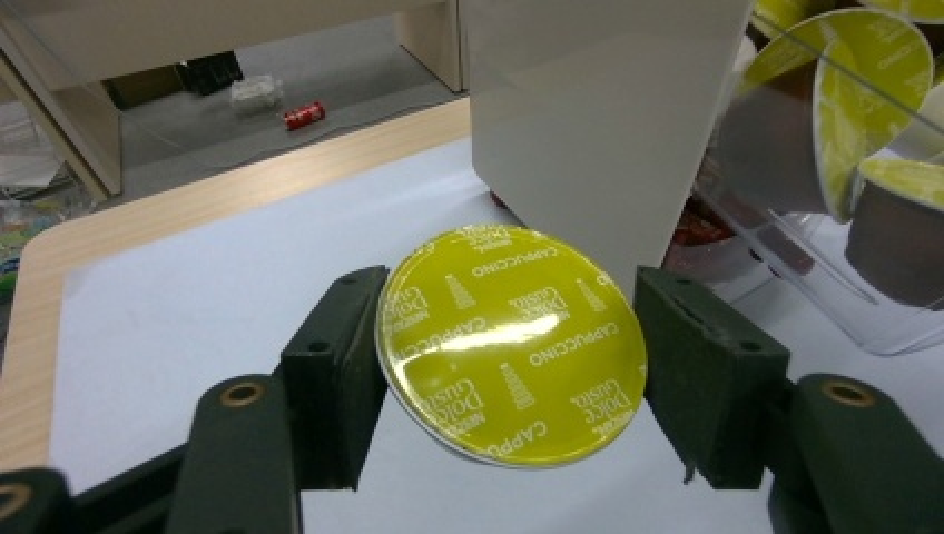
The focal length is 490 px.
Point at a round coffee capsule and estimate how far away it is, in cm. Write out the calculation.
Location: (513, 348)
Edges: (379, 345), (644, 345)
Apparent size = 644 - 379 = 265 px
Actual size ≈ 5.0 cm
Distance = focal length * actual size / apparent size = 490 * 5.0 / 265 = 9.2 cm
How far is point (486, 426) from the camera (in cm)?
8.0
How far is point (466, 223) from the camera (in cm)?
31.7
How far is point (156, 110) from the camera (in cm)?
182.5
